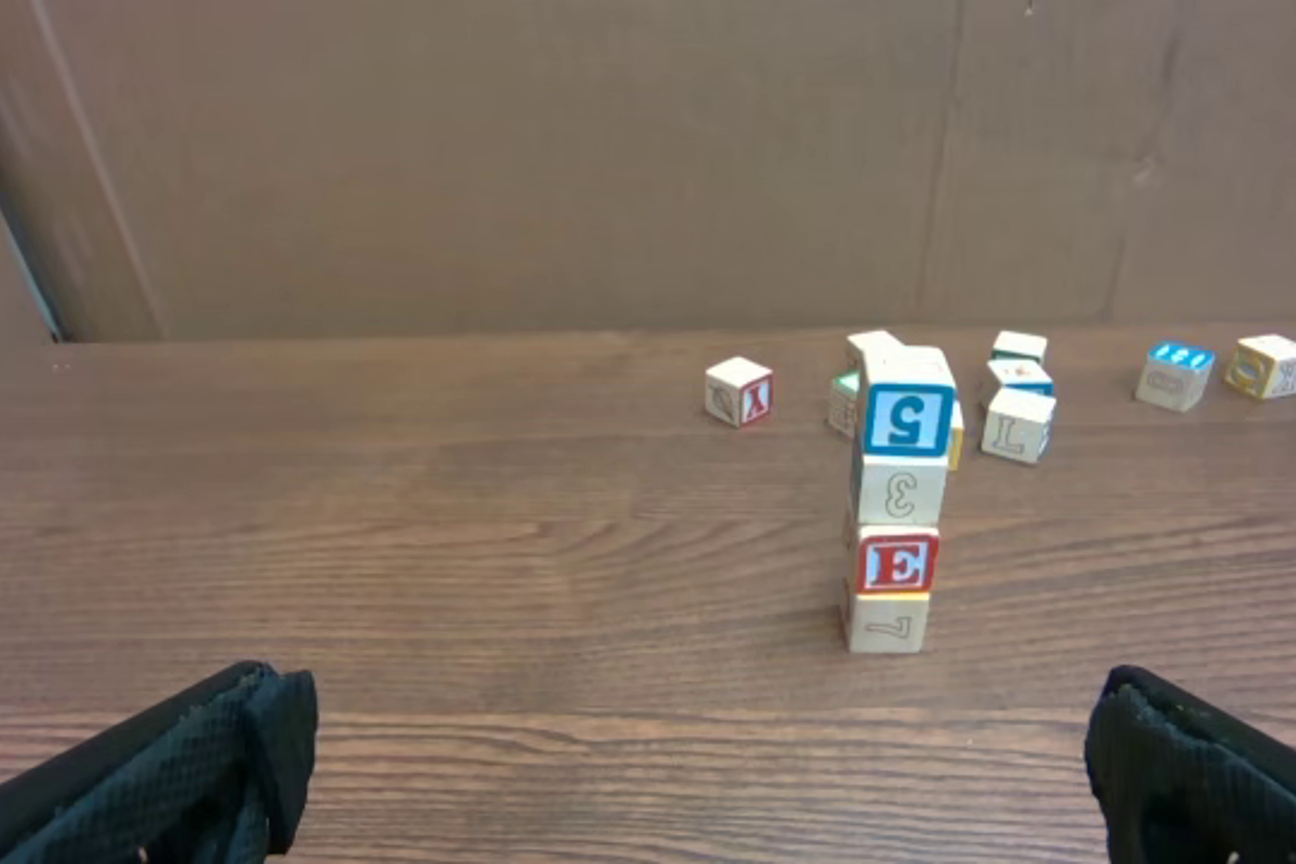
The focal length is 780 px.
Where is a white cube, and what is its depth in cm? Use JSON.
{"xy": [1018, 346], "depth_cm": 49.8}
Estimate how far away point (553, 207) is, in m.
0.592
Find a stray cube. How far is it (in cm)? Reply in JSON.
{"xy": [1179, 368], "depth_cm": 47.0}
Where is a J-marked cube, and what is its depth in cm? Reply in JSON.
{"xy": [735, 380], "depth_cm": 47.2}
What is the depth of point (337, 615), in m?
0.350
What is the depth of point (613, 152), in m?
0.568
